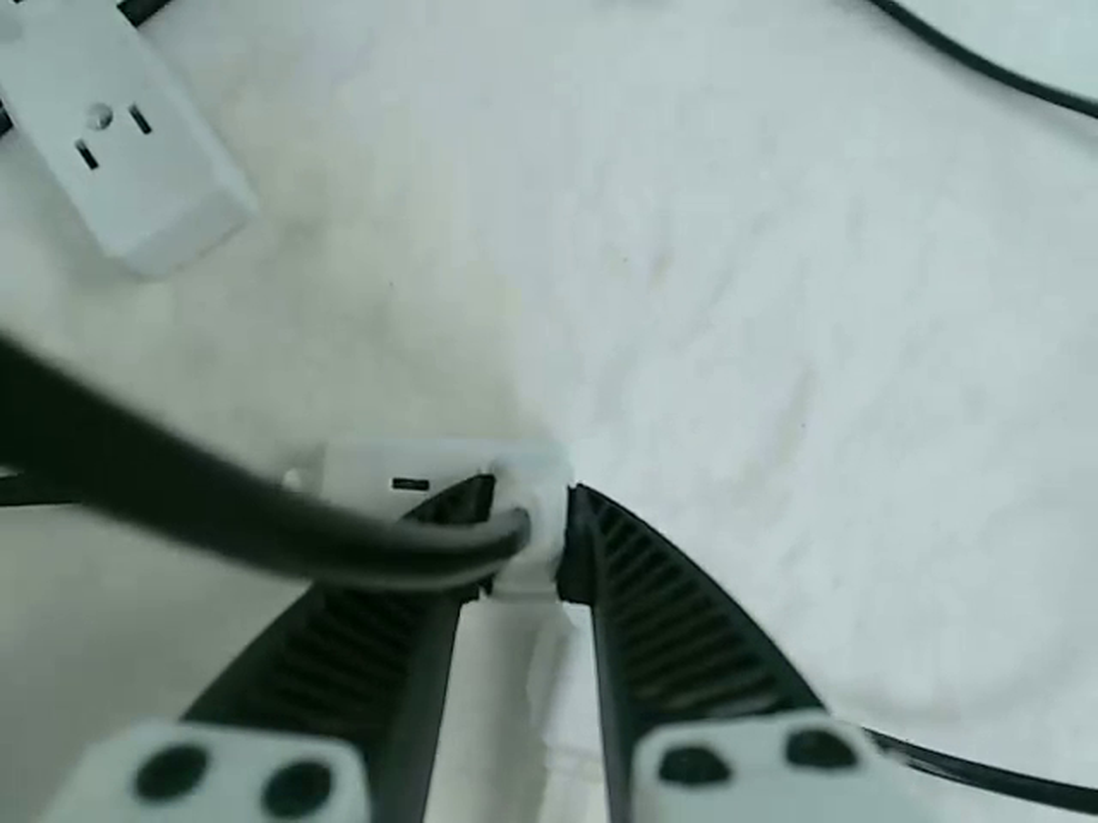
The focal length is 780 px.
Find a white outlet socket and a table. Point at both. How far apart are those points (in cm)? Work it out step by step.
White outlet socket: at (120, 144), depth ≈ 14.9 cm
Table: at (822, 258), depth ≈ 17.3 cm
Offset across the image ≈ 14.3 cm
Depth offset = 17.3 - 14.9 = 2.4 cm
Distance = √(offset across the image² + depth offset²) = √(14.3² + 2.4²) = 14.5 cm
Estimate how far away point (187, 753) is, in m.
0.07
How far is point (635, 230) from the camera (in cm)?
17.2
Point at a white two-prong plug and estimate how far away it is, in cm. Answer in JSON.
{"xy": [542, 535], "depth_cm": 12.5}
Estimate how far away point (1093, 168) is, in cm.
17.9
